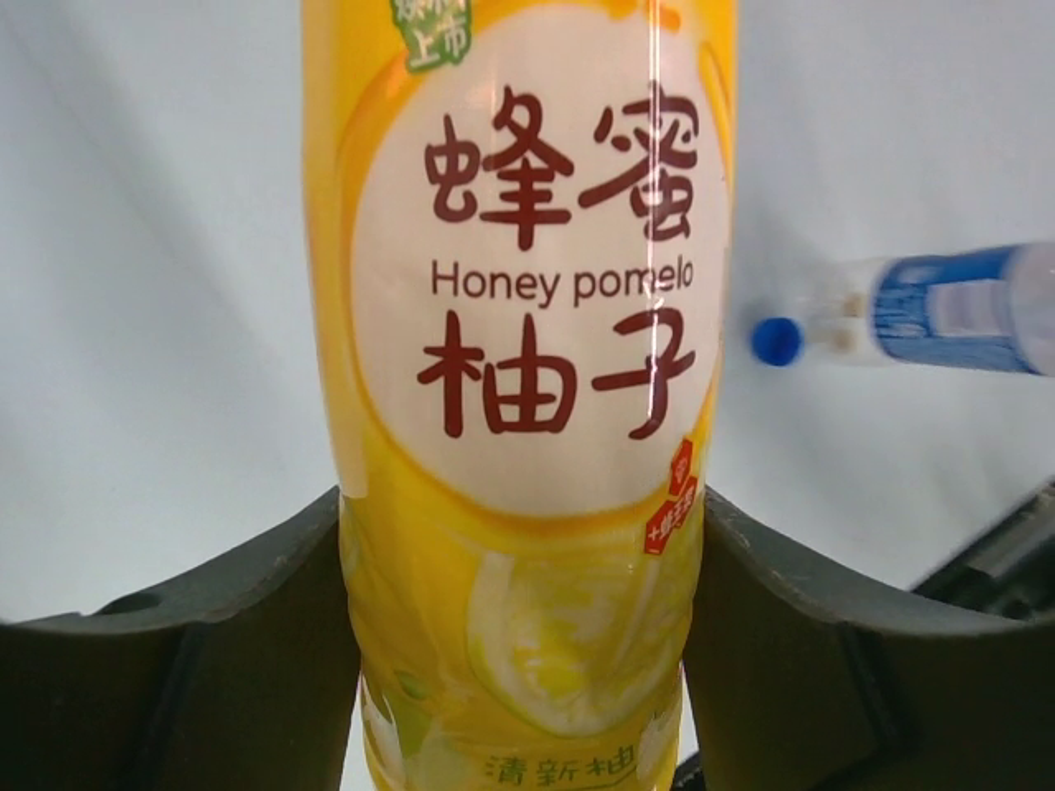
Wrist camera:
Listing the blue label at (x=940, y=305) and the bottle at (x=518, y=160) by position from left to right, someone accidentally reversed the order. Which ended up first, the blue label at (x=940, y=305) or the bottle at (x=518, y=160)? Answer in JSON.
Answer:
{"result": "the blue label"}
Seen by the camera, which item is not farther left, the blue label at (x=940, y=305) or the bottle at (x=518, y=160)? Answer in JSON.
Answer:
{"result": "the blue label"}
